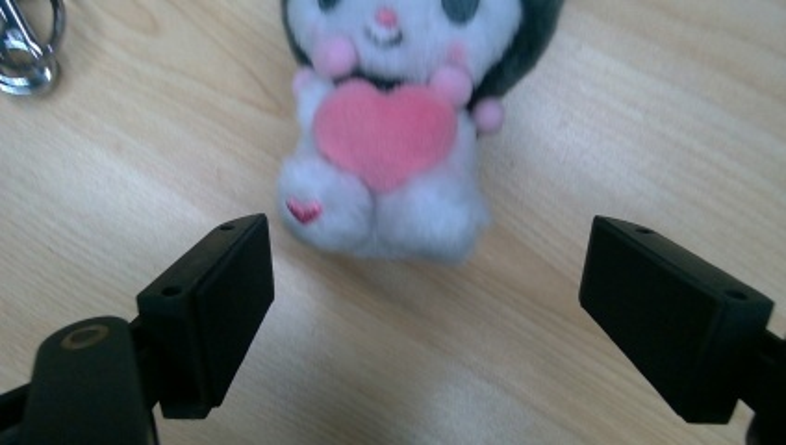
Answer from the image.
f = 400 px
How long is the pink heart at (384, 130) please?
a. 7.9 centimetres
b. 12.7 centimetres
c. 4.9 centimetres
d. 3.0 centimetres

d

The pink heart at (384, 130) less wide than 0.9 centimetres?
a. Yes
b. No

b

camera to the pink heart at (384, 130) distance pls
a. 4.1 centimetres
b. 8.5 centimetres

b

